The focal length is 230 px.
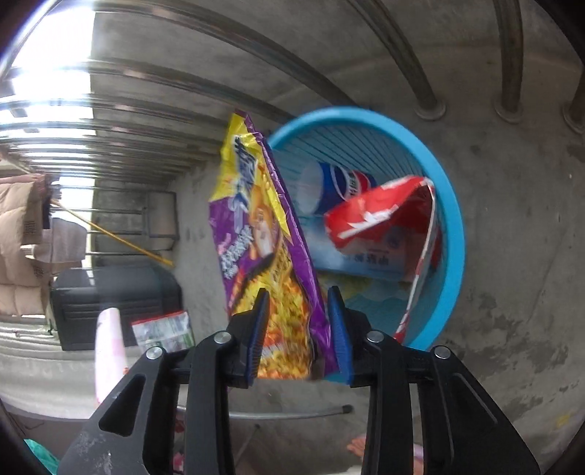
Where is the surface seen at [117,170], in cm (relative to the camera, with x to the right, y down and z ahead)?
(-96.6, -37.5, 86.3)

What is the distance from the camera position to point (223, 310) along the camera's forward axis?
75.2 centimetres

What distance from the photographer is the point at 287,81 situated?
0.44 m

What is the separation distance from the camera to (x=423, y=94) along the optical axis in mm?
252

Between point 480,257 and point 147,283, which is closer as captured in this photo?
point 480,257

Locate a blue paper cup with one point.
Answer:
[329, 182]

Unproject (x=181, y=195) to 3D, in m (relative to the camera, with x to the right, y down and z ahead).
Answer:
(-0.651, -0.248, 1.106)

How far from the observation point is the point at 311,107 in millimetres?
466

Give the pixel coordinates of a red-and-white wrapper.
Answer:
(372, 219)

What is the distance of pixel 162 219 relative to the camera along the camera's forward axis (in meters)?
1.06

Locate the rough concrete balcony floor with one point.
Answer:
(512, 255)

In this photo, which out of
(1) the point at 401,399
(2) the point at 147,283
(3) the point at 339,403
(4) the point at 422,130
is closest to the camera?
(1) the point at 401,399

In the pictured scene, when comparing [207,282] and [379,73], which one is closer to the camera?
[379,73]

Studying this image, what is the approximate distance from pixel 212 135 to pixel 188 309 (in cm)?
83.7

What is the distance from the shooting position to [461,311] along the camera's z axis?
0.27 meters

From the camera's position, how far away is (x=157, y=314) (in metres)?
0.97

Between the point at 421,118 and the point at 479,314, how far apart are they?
33.3cm

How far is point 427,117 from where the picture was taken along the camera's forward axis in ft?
0.96

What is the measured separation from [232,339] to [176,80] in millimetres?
603

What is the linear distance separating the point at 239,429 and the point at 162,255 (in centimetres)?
105.8
